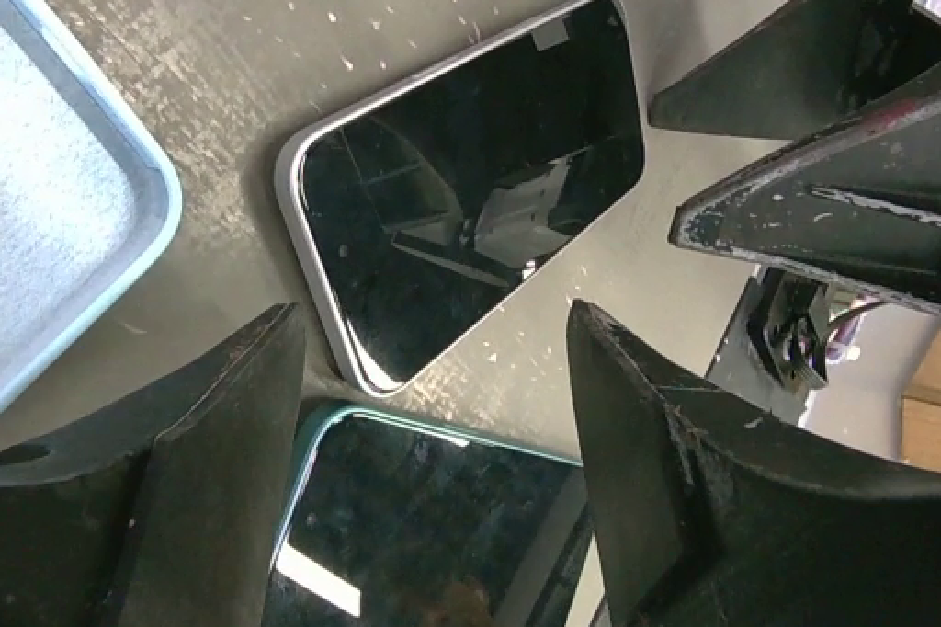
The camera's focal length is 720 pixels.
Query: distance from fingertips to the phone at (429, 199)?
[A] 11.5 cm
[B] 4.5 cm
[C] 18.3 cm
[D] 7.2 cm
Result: [B]
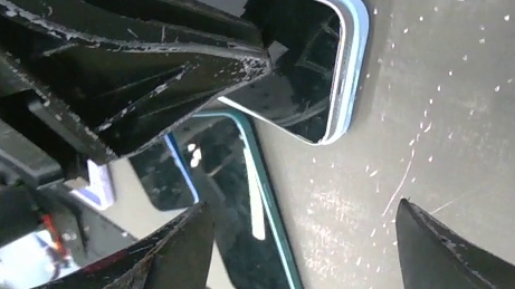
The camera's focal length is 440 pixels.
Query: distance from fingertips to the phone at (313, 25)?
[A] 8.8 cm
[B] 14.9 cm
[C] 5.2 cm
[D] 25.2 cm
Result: [A]
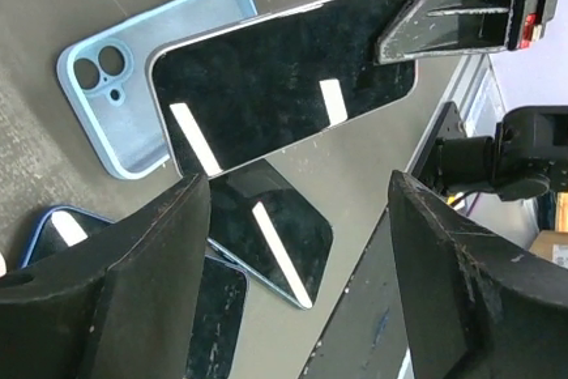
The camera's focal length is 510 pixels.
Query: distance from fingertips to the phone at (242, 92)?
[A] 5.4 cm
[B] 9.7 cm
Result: [B]
